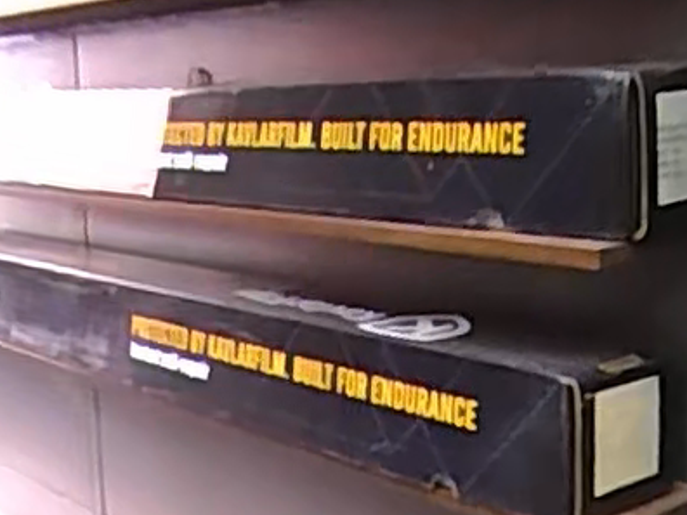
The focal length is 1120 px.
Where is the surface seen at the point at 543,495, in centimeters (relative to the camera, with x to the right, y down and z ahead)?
(18.8, 22.4, 105.4)

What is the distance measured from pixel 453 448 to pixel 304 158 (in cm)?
41.2

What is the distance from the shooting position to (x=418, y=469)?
1.18 metres

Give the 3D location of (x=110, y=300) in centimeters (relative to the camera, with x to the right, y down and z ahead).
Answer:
(-35.1, 6.5, 165.8)

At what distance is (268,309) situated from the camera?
143.8 centimetres

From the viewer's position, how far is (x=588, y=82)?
1.02 m

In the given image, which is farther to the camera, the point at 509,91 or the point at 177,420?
the point at 177,420

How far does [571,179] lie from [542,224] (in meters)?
0.06

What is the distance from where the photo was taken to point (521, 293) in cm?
117.2

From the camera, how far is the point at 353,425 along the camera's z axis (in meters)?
1.25

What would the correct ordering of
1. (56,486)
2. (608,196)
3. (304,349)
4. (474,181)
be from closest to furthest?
(608,196), (474,181), (304,349), (56,486)

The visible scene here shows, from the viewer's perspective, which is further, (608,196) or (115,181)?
(115,181)

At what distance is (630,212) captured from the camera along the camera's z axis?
1013 millimetres

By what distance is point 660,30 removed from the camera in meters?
1.37

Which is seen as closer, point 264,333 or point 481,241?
point 481,241

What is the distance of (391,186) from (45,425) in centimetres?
114.3

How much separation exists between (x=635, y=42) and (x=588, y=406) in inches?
21.69

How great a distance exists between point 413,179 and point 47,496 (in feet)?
4.22

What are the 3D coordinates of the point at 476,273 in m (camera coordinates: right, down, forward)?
(0.137, 0.017, 1.169)

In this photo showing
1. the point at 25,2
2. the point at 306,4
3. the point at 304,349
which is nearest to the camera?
the point at 304,349

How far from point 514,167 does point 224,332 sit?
49.6 centimetres

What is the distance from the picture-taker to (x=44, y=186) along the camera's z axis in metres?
1.78

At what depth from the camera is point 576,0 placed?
1.29 m
